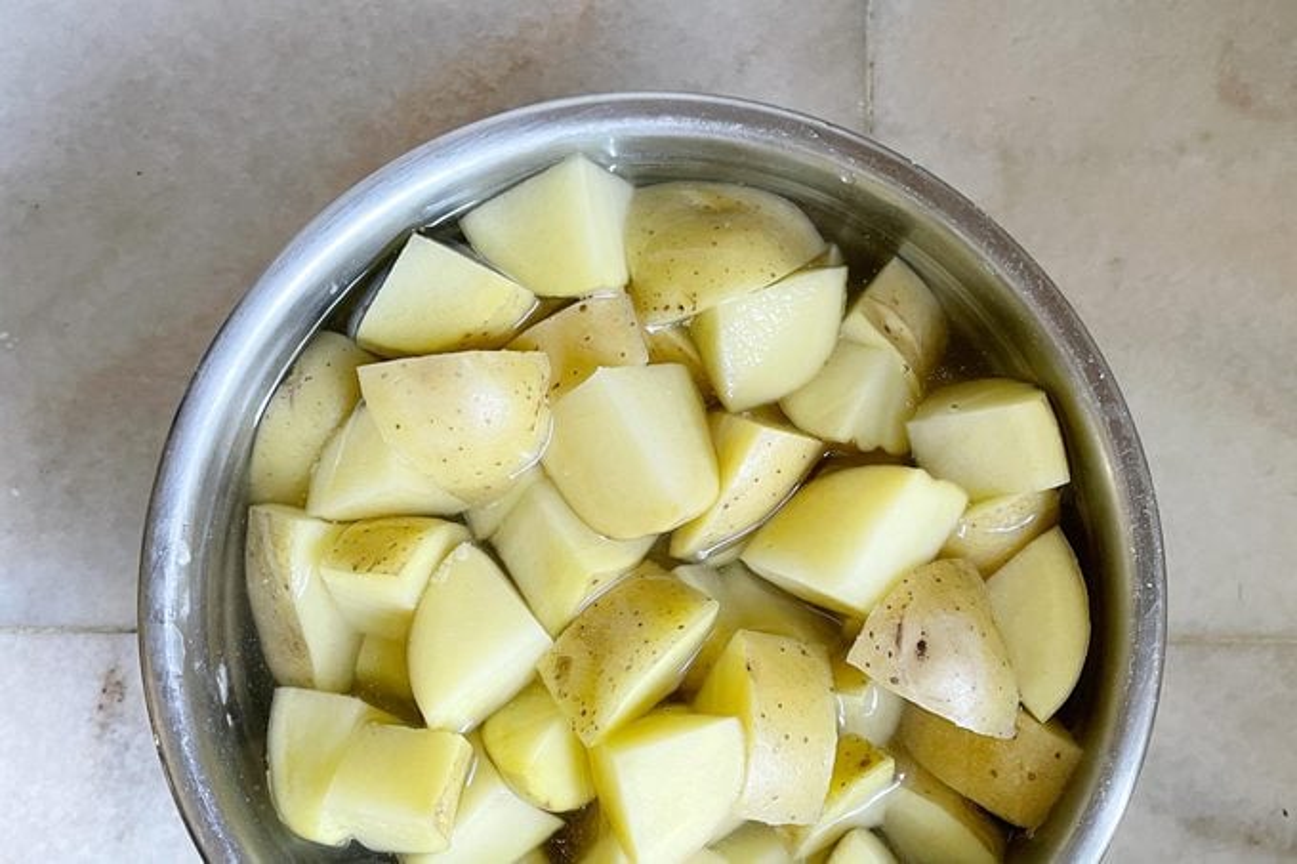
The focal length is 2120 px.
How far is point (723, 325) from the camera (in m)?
0.433
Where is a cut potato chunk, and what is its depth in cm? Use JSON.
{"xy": [855, 534], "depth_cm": 42.3}
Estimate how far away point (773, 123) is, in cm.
42.8
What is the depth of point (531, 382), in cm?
42.2
